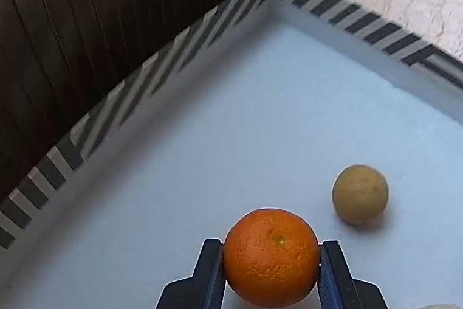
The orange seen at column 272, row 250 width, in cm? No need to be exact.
3 cm

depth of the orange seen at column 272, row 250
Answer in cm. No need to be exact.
11 cm

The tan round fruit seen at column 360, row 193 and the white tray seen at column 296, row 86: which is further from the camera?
The white tray

